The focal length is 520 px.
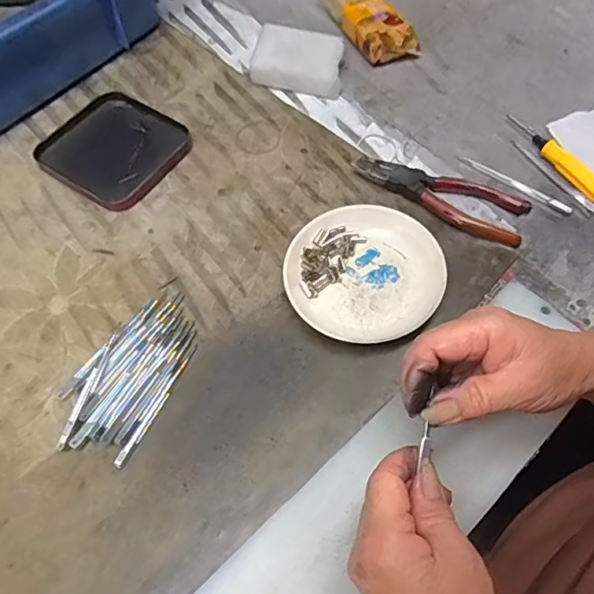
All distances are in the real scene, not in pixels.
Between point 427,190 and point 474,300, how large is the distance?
0.105 meters

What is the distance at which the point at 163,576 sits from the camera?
0.307 m

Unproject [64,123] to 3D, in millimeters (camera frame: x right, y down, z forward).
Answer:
(-203, -150, 502)

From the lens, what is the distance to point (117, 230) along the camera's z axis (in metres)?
0.443

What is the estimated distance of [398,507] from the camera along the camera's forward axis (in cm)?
23.4

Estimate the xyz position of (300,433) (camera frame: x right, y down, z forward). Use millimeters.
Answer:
(3, 94, 347)

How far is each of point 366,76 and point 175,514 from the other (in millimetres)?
426

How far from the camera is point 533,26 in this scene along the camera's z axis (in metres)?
0.549

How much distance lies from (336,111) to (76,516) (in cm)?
39.6

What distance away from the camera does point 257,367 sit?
1.230 ft

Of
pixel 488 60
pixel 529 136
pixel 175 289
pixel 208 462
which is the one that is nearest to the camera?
pixel 208 462

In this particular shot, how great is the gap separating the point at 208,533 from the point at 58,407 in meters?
0.138

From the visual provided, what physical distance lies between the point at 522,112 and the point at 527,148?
4.3cm

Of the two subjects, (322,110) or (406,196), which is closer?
(406,196)

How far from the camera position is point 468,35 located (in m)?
0.548

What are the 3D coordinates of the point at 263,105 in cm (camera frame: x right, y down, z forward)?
(-2.9, -17.4, 50.7)

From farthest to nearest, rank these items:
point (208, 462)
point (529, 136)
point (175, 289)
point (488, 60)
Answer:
point (488, 60), point (529, 136), point (175, 289), point (208, 462)

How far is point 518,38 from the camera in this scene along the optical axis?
540 millimetres

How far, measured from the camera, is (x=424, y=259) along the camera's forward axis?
0.395m

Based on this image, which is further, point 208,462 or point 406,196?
point 406,196

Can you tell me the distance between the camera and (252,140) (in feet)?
1.596

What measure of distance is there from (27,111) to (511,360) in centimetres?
46.6

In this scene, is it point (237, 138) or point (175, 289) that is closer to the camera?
point (175, 289)
